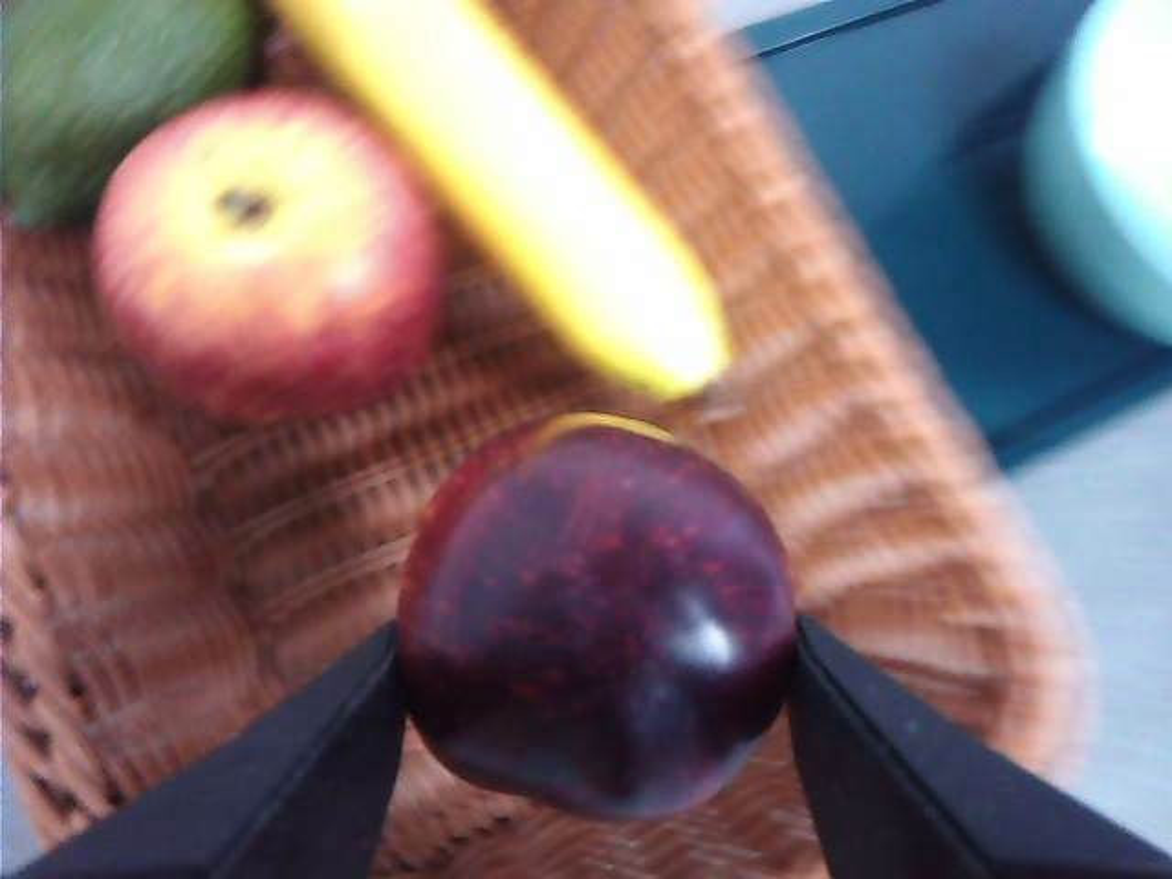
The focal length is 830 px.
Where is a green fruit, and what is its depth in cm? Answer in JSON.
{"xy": [110, 75], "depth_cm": 18.4}
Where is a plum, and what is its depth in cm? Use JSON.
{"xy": [596, 614], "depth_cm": 9.7}
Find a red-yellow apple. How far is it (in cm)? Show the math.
Position in the image: (266, 248)
Edge pixels: (143, 362), (394, 157)
Size in the image = √((394 − 143)² + (362 − 157)²) = 324 px
Physical size ≈ 6.7 cm
Distance from the camera = focal length × physical size / size in the image = 830 × 6.7 / 324 = 17.2 cm
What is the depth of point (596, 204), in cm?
20.1
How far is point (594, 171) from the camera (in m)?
0.206
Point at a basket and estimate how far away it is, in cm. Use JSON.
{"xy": [916, 552], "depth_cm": 19.0}
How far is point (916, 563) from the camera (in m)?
0.191
